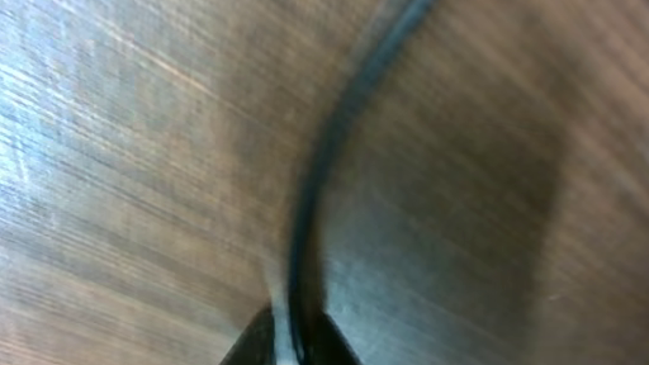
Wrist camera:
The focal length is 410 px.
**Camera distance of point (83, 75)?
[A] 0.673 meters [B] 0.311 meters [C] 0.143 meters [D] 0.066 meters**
D

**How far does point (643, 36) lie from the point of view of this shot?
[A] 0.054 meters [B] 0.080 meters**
B

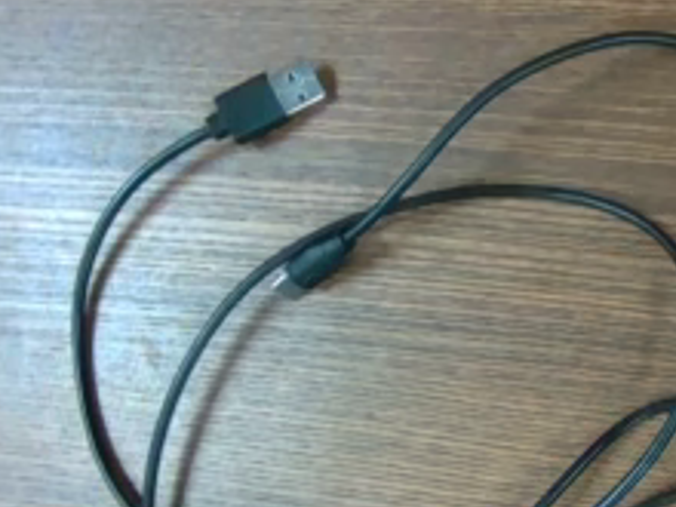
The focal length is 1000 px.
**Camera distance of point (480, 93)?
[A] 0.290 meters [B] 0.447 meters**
A

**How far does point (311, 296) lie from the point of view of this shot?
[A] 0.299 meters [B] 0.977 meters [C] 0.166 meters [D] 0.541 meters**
A

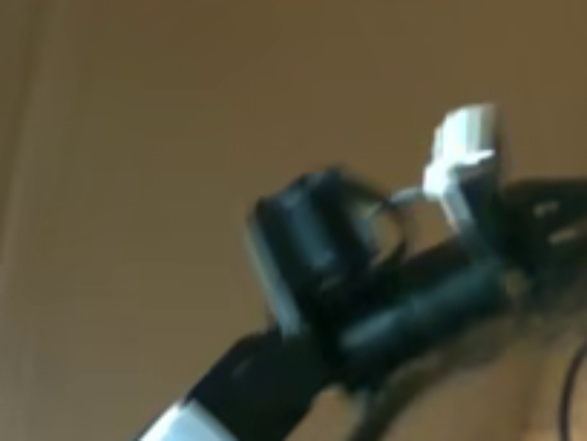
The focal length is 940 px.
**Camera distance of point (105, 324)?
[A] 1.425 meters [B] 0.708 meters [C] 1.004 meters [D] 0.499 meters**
C

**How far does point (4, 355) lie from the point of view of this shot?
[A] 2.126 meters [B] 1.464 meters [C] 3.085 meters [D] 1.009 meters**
D

